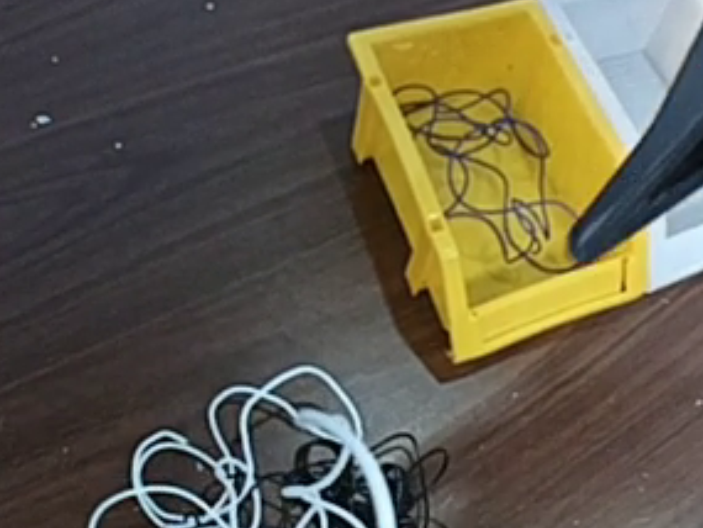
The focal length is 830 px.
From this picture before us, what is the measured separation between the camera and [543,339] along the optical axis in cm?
46.2

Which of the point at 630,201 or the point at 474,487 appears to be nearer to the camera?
the point at 630,201

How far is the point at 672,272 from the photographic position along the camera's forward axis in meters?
0.448

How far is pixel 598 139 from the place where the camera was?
437 millimetres

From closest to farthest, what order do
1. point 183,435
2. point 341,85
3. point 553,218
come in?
point 183,435 → point 553,218 → point 341,85

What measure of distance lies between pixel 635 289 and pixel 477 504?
0.478ft

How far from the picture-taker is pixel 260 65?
52.5 cm

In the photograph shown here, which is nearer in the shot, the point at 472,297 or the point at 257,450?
the point at 257,450

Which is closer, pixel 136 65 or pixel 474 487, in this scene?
pixel 474 487

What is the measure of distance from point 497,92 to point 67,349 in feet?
0.993

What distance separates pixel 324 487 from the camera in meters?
0.417

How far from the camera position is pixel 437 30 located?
0.449 metres

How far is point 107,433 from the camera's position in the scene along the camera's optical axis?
42.1 centimetres

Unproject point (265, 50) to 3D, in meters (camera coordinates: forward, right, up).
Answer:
(0.529, -0.057, 0.139)

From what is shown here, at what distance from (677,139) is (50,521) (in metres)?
0.358

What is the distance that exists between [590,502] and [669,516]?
4.8cm

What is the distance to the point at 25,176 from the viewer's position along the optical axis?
47.8 centimetres

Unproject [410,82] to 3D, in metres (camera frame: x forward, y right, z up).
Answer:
(0.479, 0.035, 0.106)

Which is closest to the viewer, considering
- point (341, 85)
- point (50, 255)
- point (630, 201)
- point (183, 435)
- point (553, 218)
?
point (630, 201)

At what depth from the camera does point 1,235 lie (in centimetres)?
46.0

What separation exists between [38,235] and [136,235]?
60 mm

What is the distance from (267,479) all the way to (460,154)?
225 mm

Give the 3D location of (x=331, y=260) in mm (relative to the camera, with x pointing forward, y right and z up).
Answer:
(472, -11, 2)
